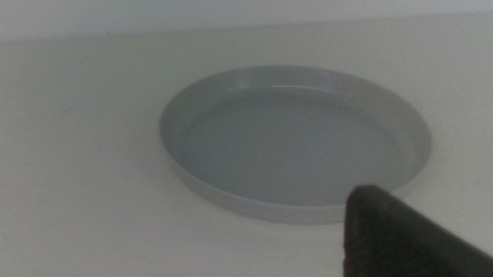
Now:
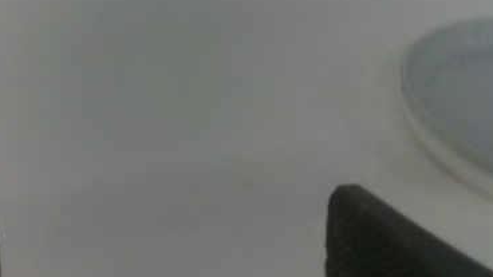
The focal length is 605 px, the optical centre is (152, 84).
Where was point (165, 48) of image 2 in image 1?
[303, 127]
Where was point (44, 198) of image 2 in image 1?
[180, 261]
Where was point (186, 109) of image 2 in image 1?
[328, 186]
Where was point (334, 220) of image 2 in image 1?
on the gripper
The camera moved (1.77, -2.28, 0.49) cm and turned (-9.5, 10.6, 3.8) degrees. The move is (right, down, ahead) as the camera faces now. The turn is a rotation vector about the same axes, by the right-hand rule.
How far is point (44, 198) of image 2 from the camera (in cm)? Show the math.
Same point in image 1: (180, 261)
Lens distortion: small
With the camera's turn undone = (180, 261) rotated by (9.5, -10.6, -3.8) degrees = (76, 158)
Disparity in y = 158 - 198 = -40 px
Pixels from centre = 158 - 84 = 74 px
Depth = (focal length × move down - pixels from centre × move ahead) / disparity = (605 × (-2.28) - 74 × 0.49) / (-40) = (-1379.4 - 36.26) / (-40) = -1415.66 / (-40) = 35.4 cm
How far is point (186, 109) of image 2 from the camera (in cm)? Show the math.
Same point in image 1: (328, 186)
Lens distortion: small
With the camera's turn undone = (328, 186) rotated by (9.5, -10.6, -3.8) degrees = (213, 75)
Disparity in y = 75 - 109 = -34 px
Pixels from centre = 75 - 84 = -9 px
Depth = (focal length × move down - pixels from centre × move ahead) / disparity = (605 × (-2.28) - (-9) × 0.49) / (-34) = (-1379.4 - (-4.41)) / (-34) = -1374.99 / (-34) = 40.4 cm
